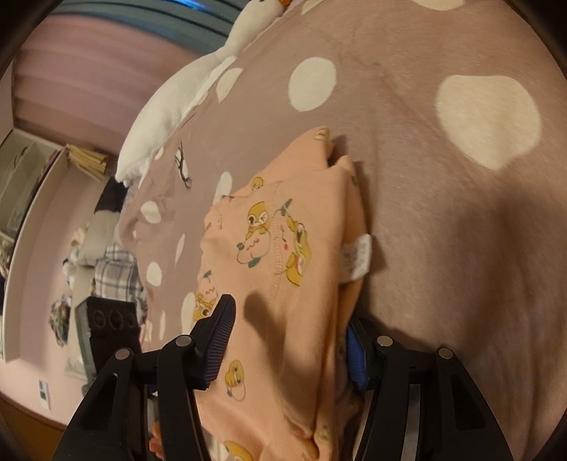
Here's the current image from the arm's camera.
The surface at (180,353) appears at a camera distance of 68 millimeters.
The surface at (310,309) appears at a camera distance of 90 millimeters.
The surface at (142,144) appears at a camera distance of 490 millimeters.
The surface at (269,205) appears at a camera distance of 143 millimeters.
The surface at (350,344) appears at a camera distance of 84 millimeters.
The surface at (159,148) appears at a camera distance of 502 millimeters.
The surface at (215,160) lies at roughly 318 millimeters from the camera.
